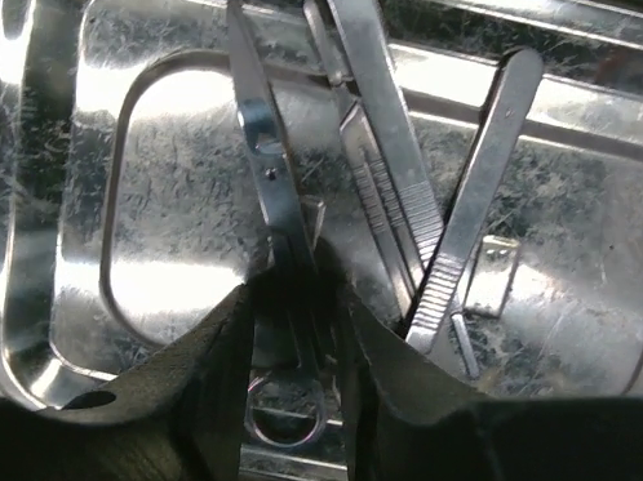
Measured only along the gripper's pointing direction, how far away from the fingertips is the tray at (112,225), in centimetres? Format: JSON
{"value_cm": 1.6}
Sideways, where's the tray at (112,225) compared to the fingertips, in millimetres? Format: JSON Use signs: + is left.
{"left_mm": 55}
